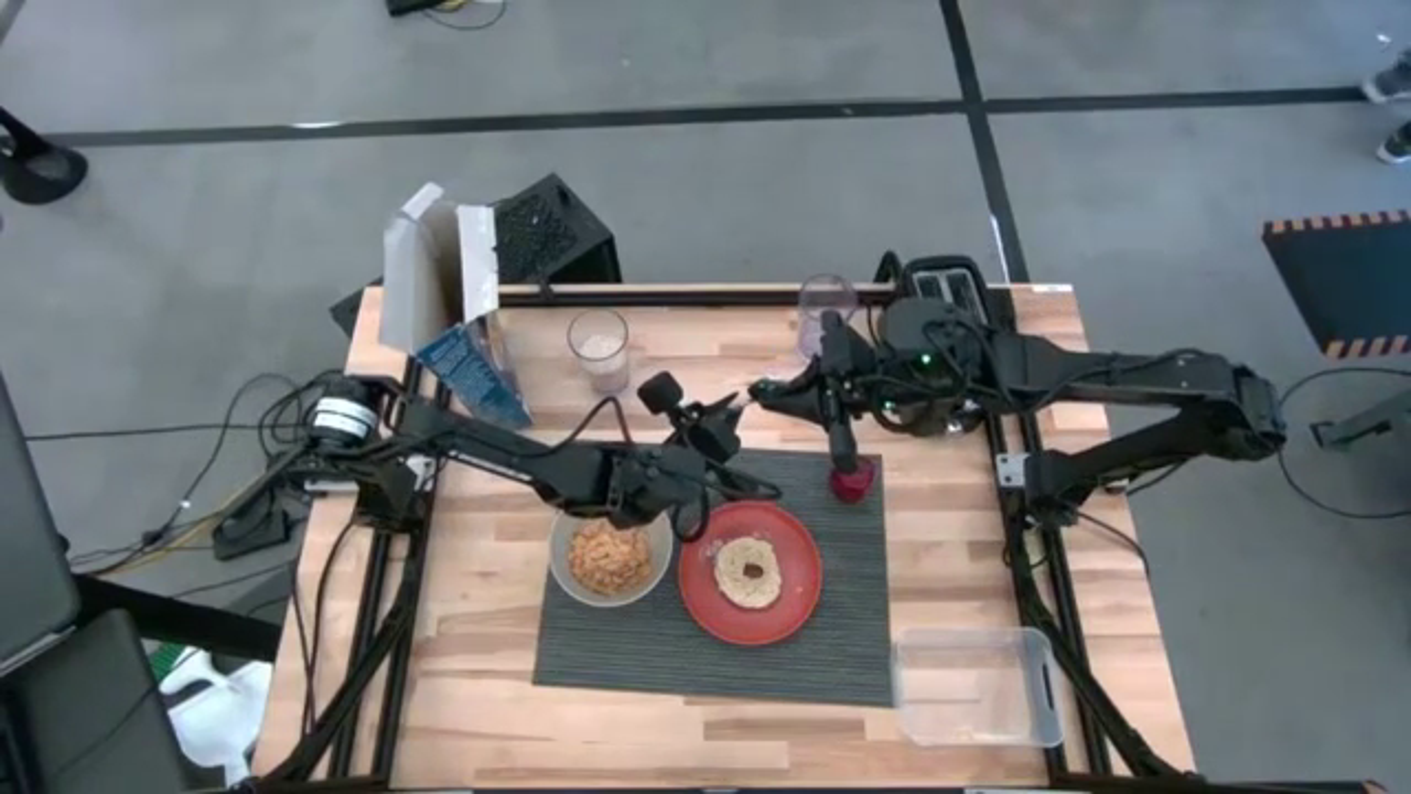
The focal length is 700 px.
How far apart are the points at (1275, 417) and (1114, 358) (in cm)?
17.0
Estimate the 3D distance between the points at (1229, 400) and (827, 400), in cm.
36.4
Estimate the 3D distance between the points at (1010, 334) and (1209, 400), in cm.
18.2
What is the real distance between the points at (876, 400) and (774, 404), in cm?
10.8
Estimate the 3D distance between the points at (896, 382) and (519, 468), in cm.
39.3
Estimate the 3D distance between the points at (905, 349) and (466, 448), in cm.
43.2
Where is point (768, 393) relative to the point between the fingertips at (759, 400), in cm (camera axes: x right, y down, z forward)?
0.9, -0.7, -0.5
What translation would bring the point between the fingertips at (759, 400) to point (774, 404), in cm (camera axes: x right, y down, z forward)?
1.5, 0.5, -1.8
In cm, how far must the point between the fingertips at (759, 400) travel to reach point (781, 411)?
2.8
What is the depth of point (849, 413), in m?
0.74
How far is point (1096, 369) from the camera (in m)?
0.67
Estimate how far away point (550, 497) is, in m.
0.75
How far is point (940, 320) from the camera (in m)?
0.64
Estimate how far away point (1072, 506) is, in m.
0.90
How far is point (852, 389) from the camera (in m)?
0.68
